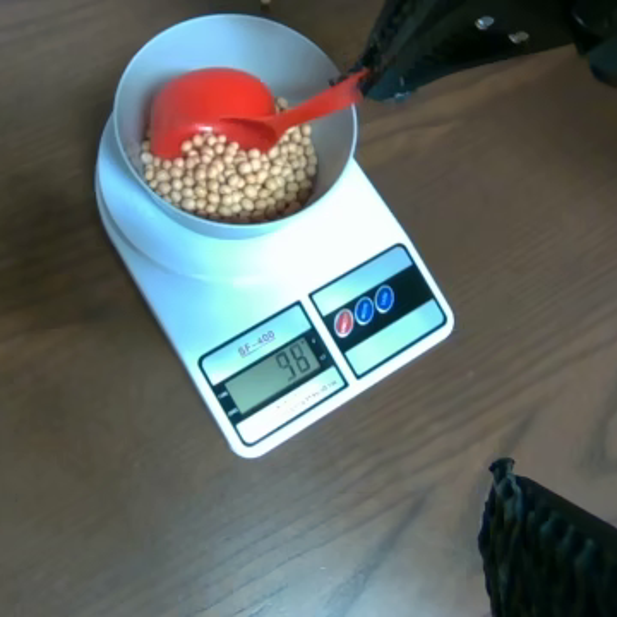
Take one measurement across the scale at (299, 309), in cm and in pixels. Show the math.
True size ≈ 15.0 cm
Edges: (151, 309), (367, 179)
Size in the image = sqrt((367 - 151)^2 + (309 - 179)^2) = 252 px
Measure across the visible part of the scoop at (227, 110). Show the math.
True size ≈ 9.8 cm
Edges: (152, 117), (360, 98)
Size in the image = sqrt((360 - 152)^2 + (117 - 98)^2) = 209 px
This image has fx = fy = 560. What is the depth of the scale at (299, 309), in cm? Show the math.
Distance = focal length * true size / size in the image = 560 * 15.0 / 252 = 33.3 cm
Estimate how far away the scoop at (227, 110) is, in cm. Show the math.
Distance = focal length * true size / size in the image = 560 * 9.8 / 209 = 26.3 cm
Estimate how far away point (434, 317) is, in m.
0.324
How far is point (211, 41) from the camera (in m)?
0.294
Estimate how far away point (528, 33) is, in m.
0.196
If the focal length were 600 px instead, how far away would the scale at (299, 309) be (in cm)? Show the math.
Distance = focal length * true size / size in the image = 600 * 15.0 / 252 = 35.7 cm
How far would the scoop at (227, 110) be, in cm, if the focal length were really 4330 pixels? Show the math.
Distance = focal length * true size / size in the image = 4330 * 9.8 / 209 = 203.0 cm
